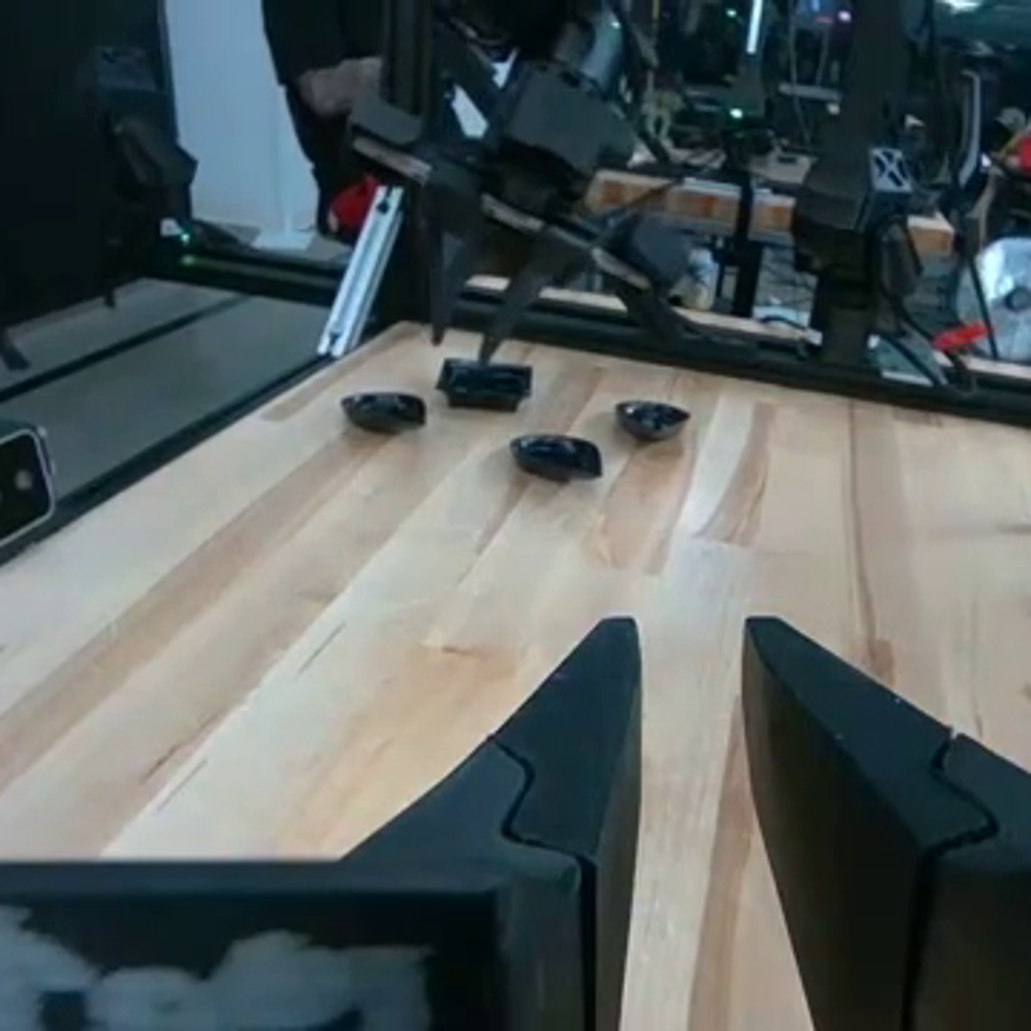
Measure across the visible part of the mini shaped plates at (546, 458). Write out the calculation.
Physical size ≈ 5.0 cm
Edges: (514, 458), (599, 458)
Apparent size = 599 − 514 = 85 px
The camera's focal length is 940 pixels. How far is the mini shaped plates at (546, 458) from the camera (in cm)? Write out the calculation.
Depth = focal length × physical size ÷ apparent size = 940 × 5.0 ÷ 85 = 55.3 cm
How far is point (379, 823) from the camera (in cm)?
29.7
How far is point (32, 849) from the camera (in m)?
0.273
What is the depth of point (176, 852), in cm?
27.8
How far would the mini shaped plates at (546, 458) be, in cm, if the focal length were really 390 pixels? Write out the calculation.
Depth = focal length × physical size ÷ apparent size = 390 × 5.0 ÷ 85 = 22.9 cm
